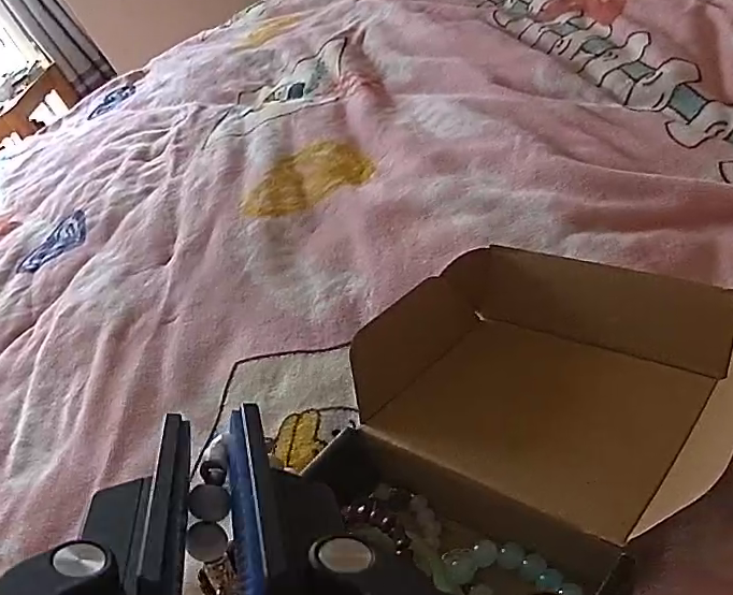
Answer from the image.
Weighing the spot at column 494, row 255 against the spot at column 482, row 49 for camera distance, the nearer is the spot at column 494, row 255.
Seen from the camera, of the spot at column 90, row 382 and the spot at column 508, row 48 the further one is the spot at column 508, row 48.
The estimated depth of the spot at column 322, row 362 from the camera is 396 millimeters.
A string stretched from the spot at column 482, row 49 to the spot at column 28, row 164 would measure 892 millimeters.
As far as I can tell, the spot at column 28, row 164 is 1102 millimeters from the camera.
